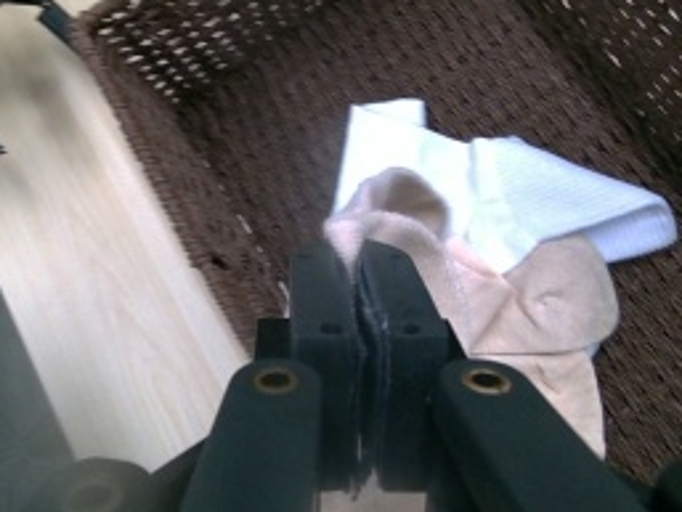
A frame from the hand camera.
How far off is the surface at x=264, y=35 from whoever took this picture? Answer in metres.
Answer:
0.381 m, roughly.
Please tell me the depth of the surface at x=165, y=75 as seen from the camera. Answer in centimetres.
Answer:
That's 35.3 cm.
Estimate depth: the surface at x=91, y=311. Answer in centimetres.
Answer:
Approximately 37.9 cm.
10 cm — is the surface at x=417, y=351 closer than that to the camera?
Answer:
Yes.
